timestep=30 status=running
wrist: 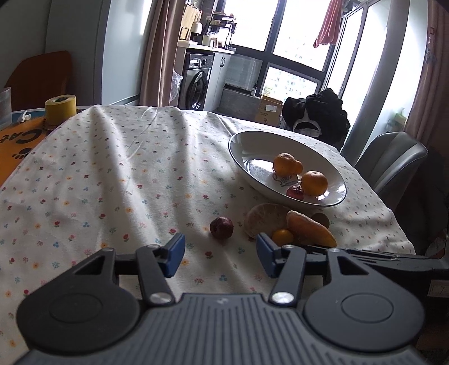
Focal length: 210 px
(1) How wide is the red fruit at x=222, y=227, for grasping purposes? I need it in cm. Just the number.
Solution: 2.5
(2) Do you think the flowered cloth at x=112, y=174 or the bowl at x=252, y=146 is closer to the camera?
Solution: flowered cloth
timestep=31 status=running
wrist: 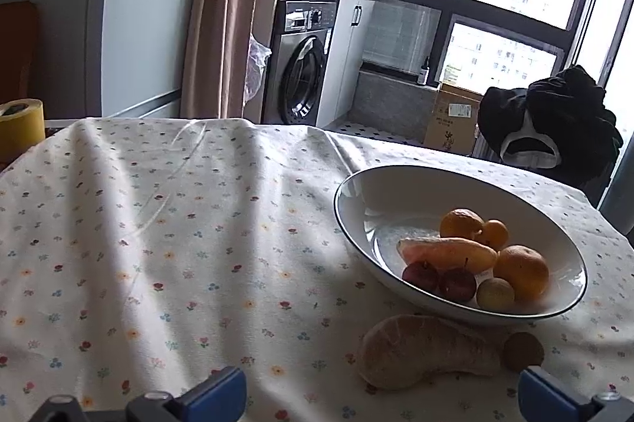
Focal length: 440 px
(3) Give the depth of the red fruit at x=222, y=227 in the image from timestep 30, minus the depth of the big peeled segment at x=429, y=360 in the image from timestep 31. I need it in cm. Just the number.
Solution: -3.8
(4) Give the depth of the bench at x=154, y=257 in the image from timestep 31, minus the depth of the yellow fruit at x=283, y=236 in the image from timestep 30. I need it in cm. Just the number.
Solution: 6.3
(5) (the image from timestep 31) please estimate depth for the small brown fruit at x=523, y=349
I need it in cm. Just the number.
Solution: 26.8
